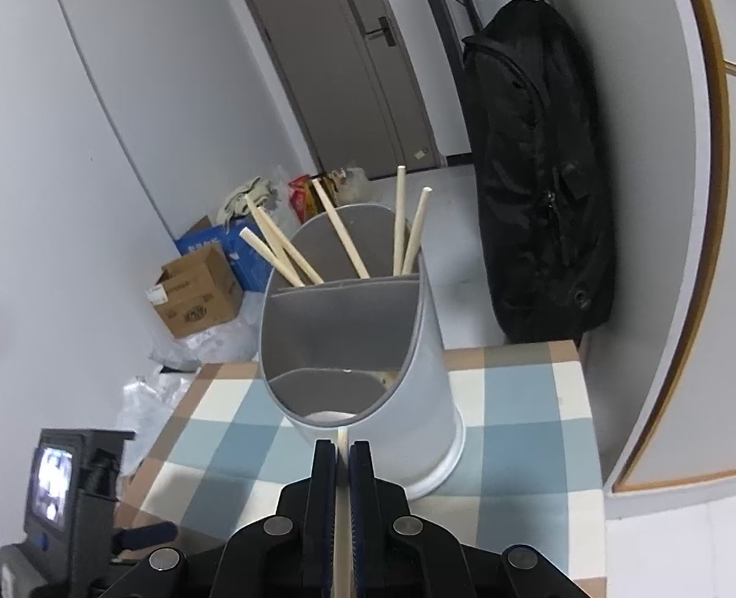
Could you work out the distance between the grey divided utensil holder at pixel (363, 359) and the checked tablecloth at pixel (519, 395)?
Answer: 0.145 m
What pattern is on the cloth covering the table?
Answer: Checked, in blue, white and brown
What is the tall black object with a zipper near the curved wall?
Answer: A black bag
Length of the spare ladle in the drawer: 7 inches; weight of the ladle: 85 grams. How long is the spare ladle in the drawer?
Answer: 7 inches
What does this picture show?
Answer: A black gripper holds a pale stick in front of a grey divided container of similar sticks on a cloth-covered table, with a door, a black bag and boxes behind.
